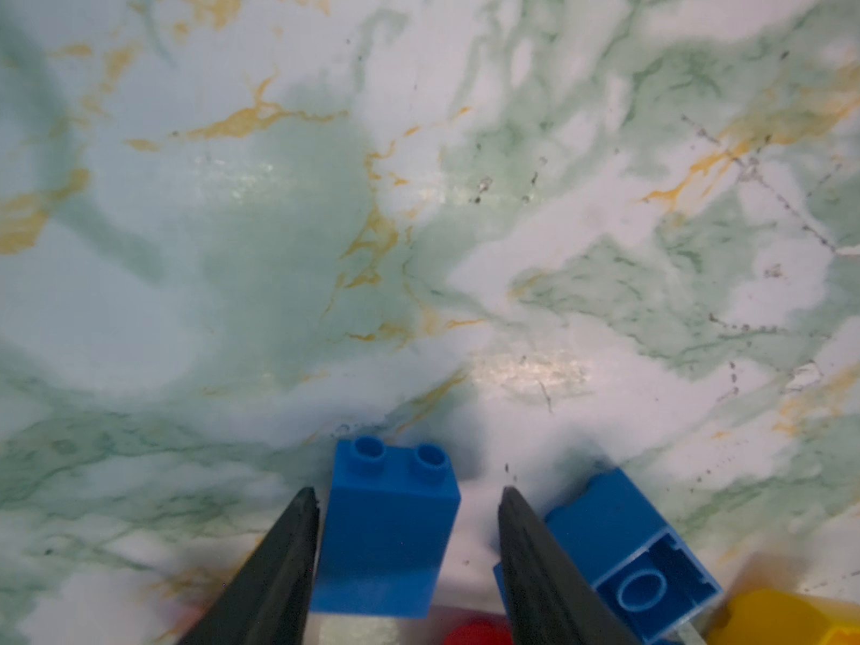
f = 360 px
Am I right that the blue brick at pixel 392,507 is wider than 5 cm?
no
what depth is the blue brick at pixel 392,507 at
approx. 8.6 cm
